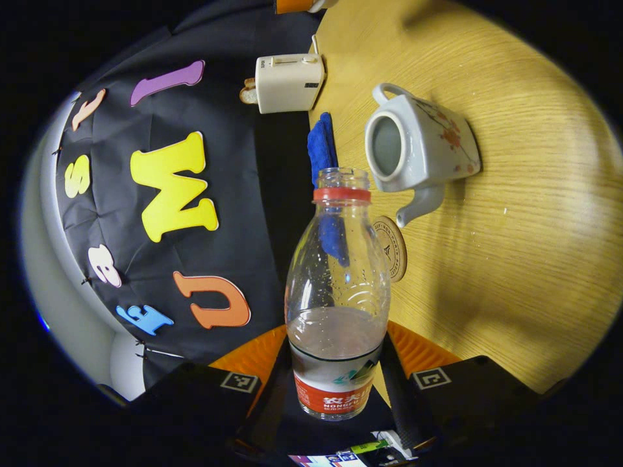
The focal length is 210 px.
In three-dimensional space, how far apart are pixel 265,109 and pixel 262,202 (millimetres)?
It comes to 289 mm.
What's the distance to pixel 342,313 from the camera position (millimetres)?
That's 85 mm.
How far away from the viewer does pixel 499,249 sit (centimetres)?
About 11.0 cm.
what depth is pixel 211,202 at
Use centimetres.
Estimated at 54.6 cm.
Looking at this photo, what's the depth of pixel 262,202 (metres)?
Close to 0.562 m.
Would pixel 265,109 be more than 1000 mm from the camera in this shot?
No
